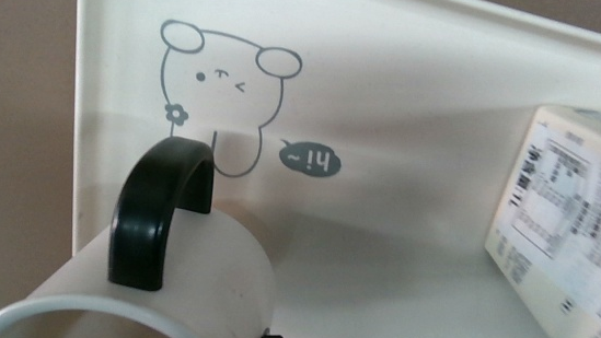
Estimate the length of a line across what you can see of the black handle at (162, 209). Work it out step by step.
Real size ≈ 4.9 cm
Edges: (136, 288), (186, 139)
Apparent size = √((186 - 136)² + (288 - 139)²) = 157 px
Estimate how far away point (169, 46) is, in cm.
17.7
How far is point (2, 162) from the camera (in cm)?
20.9
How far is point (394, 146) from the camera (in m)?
0.187
